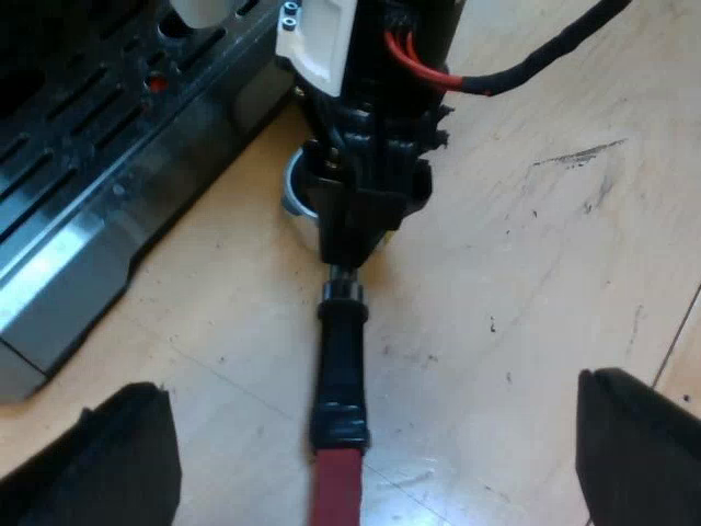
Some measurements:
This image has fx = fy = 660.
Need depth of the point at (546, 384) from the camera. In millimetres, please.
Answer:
331 mm
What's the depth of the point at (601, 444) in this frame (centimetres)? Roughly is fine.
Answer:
11 cm
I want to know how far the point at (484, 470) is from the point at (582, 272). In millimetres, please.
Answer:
123 mm
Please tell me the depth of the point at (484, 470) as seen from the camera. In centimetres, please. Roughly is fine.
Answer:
31 cm
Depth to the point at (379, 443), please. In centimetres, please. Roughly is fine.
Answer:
31 cm
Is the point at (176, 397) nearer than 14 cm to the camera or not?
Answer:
No
